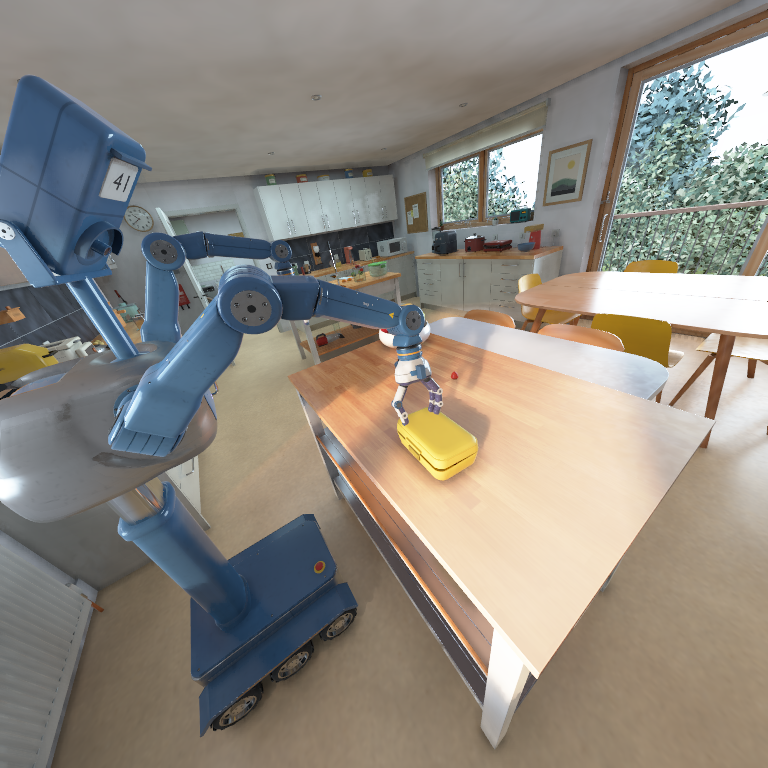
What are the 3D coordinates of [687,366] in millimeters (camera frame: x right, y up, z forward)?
(2658, 153, 2368)

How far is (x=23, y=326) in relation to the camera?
1.87 metres

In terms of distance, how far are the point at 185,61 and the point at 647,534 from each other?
344.3 cm

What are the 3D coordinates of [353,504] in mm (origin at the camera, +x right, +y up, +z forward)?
(-165, -653, 1464)

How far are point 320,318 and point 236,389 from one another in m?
2.07

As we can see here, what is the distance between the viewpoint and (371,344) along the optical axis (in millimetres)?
1521

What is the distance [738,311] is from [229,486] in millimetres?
3379

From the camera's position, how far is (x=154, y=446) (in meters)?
0.50

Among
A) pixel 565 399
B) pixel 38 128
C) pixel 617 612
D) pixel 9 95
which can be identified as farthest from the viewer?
pixel 9 95

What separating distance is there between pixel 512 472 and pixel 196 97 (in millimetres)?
2935

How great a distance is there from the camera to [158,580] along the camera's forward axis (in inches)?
58.05

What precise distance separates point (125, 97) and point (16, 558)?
2.58 metres

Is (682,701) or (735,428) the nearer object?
(682,701)

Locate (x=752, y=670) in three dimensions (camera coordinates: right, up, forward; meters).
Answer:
(1.242, -0.965, 0.911)

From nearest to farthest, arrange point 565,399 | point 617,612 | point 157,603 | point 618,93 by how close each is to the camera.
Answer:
point 565,399, point 617,612, point 157,603, point 618,93

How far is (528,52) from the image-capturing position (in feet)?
6.63

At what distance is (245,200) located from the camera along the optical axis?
4139 mm

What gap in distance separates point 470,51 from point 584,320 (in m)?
2.98

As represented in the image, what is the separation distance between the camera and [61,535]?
4.244 ft

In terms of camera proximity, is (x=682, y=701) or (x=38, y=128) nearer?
(x=38, y=128)

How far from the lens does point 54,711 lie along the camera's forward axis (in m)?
0.97

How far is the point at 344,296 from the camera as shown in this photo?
0.51 m

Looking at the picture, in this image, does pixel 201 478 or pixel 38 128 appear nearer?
pixel 38 128
